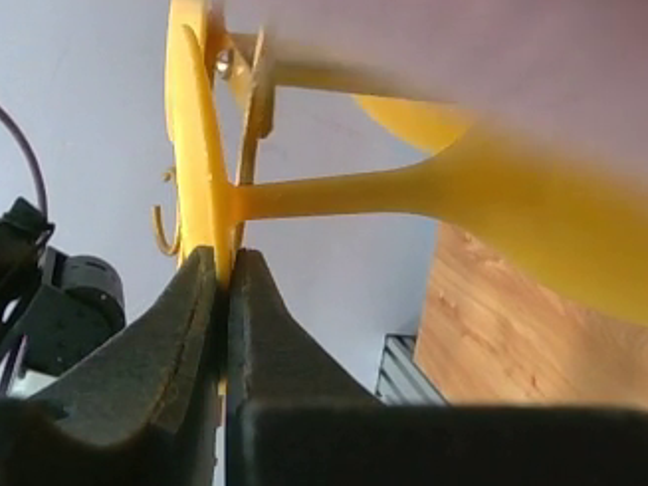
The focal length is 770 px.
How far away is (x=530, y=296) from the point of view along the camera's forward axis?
26.33 inches

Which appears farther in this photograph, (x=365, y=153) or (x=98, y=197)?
(x=365, y=153)

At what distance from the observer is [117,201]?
799 mm

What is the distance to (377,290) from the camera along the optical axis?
3.021ft

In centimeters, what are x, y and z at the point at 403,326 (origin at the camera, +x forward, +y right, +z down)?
(94.5, 9.3, 9.7)

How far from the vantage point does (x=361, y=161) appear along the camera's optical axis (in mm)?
863

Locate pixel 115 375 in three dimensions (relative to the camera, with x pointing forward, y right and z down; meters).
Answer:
(0.086, -0.023, 0.015)

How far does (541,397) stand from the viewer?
0.649m

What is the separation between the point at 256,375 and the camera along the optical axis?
87 millimetres

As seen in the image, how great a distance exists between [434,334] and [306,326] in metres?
0.157

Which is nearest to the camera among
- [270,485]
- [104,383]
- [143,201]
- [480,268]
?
[270,485]

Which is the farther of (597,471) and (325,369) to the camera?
(325,369)

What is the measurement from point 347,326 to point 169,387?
0.847 meters

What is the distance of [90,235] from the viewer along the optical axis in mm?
802

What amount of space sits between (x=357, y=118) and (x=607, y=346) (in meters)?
0.379

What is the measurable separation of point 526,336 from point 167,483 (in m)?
0.642

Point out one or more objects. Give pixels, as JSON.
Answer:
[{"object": "thin yellow foot disc", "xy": [195, 123]}]

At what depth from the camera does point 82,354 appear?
0.490 metres
